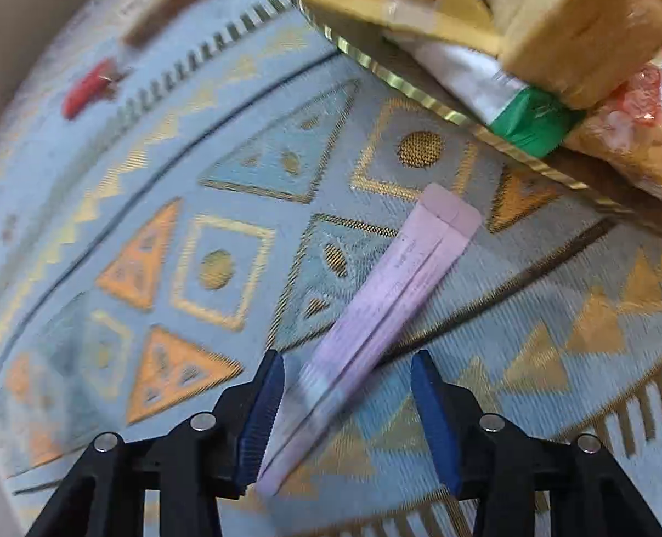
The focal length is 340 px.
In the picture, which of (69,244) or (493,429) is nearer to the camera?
(493,429)

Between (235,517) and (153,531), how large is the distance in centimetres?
8.2

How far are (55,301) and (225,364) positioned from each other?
175 millimetres

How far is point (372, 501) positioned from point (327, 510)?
0.021 meters

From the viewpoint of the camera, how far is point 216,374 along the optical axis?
148 mm

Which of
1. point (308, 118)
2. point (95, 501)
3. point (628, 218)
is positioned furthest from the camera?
point (308, 118)

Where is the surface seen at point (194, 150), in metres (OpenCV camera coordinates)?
(-0.077, -0.066, 0.171)

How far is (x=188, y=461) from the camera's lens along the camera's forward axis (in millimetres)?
62

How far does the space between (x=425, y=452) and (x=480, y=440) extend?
0.058m

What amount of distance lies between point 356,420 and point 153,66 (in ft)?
0.901

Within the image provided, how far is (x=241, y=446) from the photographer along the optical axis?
0.073m

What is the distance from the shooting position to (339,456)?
0.125m

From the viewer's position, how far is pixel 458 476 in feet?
0.193

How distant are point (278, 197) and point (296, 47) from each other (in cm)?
9.3

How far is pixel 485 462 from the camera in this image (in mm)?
61

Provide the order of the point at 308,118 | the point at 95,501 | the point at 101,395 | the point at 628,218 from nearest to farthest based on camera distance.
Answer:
the point at 95,501 → the point at 628,218 → the point at 308,118 → the point at 101,395

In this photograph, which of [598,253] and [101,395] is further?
[101,395]

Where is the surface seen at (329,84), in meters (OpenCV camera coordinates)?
(-0.001, -0.092, 0.151)

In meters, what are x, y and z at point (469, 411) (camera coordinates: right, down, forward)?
(0.037, 0.038, 0.079)

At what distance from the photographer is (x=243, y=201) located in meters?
0.156

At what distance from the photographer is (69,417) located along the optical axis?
0.600 feet

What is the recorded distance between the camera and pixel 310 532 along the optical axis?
12.2 centimetres

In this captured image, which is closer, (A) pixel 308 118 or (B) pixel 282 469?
(B) pixel 282 469
